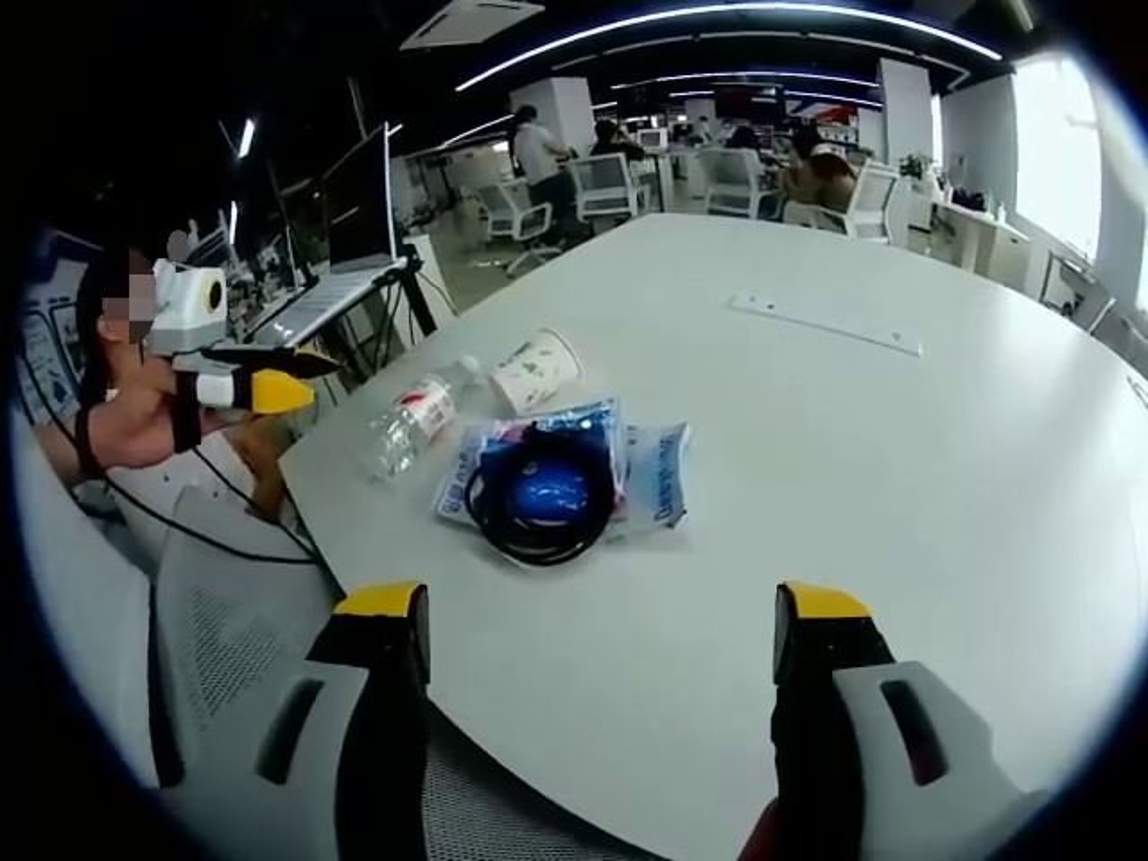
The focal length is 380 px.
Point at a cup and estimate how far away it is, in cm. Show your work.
Location: (544, 363)
Edges: (503, 399), (569, 346)
Apparent size = √((569 - 503)² + (399 - 346)²) = 85 px
Real size ≈ 8.5 cm
Depth = focal length · real size / apparent size = 380 · 8.5 / 85 = 38.0 cm
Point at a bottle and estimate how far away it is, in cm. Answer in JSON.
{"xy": [424, 411], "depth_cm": 36.4}
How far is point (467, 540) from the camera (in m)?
0.29
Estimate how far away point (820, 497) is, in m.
0.25
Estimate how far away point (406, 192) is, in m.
4.45
